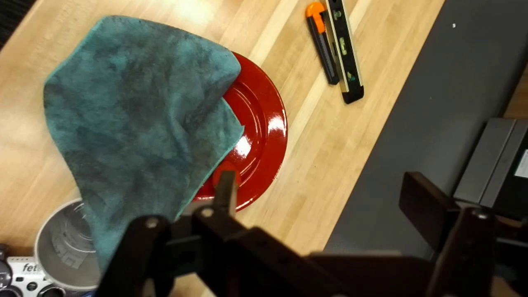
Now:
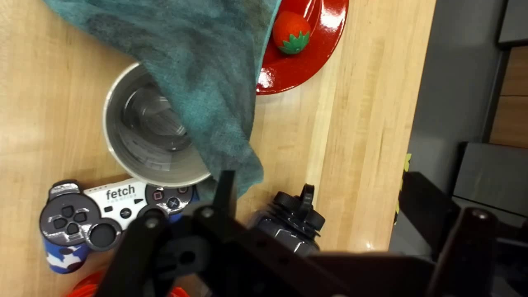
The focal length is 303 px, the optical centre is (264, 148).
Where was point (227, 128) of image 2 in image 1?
hidden
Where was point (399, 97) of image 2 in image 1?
[308, 243]
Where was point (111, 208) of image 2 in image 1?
[22, 279]
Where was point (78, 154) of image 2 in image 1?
[19, 224]
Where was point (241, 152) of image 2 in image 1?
hidden
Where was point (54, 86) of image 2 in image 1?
[27, 169]
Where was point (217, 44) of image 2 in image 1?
[150, 191]
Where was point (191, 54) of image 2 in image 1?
[121, 202]
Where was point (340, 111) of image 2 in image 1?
hidden
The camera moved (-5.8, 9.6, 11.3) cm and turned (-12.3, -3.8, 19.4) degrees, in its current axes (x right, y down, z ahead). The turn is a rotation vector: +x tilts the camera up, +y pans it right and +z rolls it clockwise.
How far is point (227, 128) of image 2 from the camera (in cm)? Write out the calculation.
Same point in image 1: hidden, so can't triangulate
Depth ≈ 21.3 cm
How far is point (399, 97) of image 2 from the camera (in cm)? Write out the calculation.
Same point in image 1: (308, 243)
Lens distortion: small
Corrected for the turn = (308, 243) rotated by (12.3, 3.8, -19.4) degrees = (344, 155)
Disparity in y = 155 - 97 = 58 px
Pixels from centre = 155 - 148 = 7 px
Depth = (focal length * move down - pixels from centre * move ahead) / disparity = (303 * 9.6 - 7 * 11.3) / 58 = (2908.8 - 79.1) / 58 = 2829.7 / 58 = 48.8 cm
